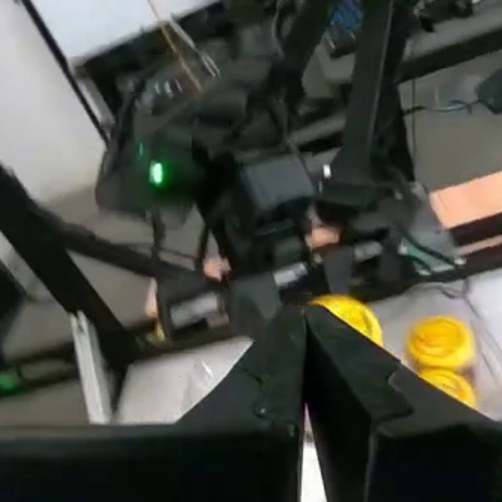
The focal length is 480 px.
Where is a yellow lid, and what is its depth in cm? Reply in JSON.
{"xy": [441, 346], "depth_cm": 37.2}
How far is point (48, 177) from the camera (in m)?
3.257
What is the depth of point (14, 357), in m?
0.729
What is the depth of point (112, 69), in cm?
292.0
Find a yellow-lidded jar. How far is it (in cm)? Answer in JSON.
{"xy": [449, 376], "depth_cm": 35.6}
